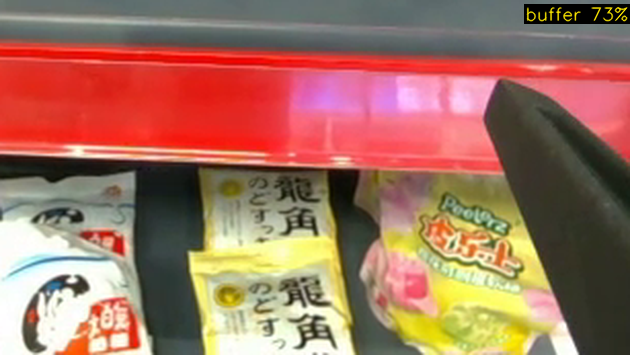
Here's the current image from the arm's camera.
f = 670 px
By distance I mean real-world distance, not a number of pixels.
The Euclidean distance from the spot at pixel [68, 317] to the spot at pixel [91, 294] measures 2.1 cm.
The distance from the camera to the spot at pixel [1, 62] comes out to 17.7 cm.
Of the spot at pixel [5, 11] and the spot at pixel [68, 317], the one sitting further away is the spot at pixel [68, 317].
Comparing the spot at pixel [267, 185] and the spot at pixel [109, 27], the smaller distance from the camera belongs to the spot at pixel [109, 27].
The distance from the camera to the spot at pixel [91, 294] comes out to 44.4 cm.
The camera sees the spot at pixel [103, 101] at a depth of 18.6 cm.
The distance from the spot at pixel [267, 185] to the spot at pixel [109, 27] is 38.1 cm.
